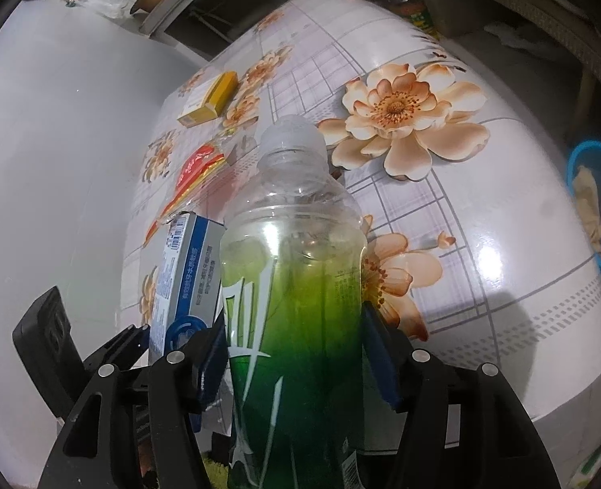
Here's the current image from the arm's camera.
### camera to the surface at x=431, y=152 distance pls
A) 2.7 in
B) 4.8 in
B

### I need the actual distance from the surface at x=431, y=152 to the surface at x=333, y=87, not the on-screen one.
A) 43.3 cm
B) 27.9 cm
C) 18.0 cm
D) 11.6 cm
D

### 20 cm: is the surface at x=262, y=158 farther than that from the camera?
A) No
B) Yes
A

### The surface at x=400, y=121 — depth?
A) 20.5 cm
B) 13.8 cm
B

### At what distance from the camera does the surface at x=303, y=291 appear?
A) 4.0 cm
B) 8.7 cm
B

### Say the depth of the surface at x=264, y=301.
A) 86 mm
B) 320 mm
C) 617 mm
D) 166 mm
A

